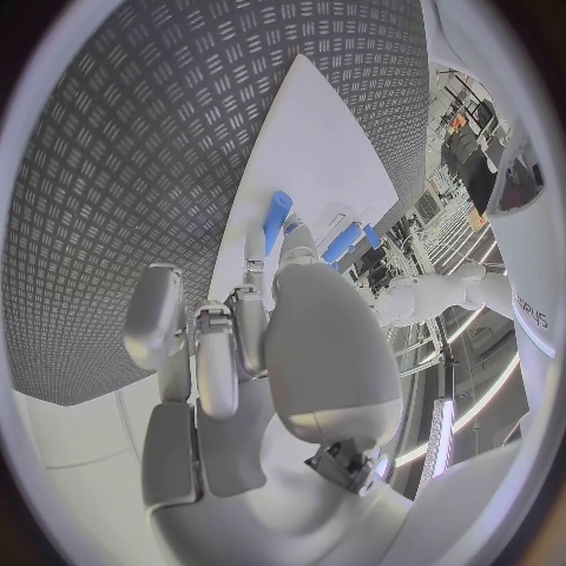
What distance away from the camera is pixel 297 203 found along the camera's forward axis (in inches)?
5.15

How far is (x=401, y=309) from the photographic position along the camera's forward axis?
356mm
